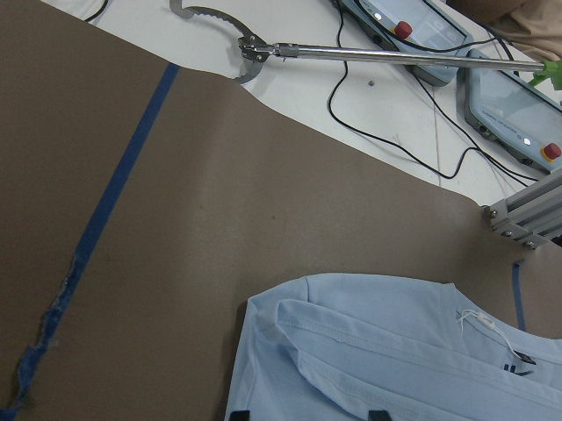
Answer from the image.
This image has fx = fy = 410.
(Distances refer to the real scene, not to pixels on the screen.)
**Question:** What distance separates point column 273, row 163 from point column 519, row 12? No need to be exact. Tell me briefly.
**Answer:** Around 1099 mm, point to point.

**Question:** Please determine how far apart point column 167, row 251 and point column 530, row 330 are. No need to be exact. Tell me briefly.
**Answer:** Best guess: 364 mm.

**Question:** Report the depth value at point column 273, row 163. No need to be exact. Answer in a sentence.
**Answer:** It's roughly 363 mm from the lens.

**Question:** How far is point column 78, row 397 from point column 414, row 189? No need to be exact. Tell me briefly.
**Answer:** Close to 350 mm.

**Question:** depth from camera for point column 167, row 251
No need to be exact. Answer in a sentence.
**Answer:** I'd estimate 284 mm.

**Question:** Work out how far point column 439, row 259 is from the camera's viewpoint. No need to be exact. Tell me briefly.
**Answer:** Somewhere near 398 mm.

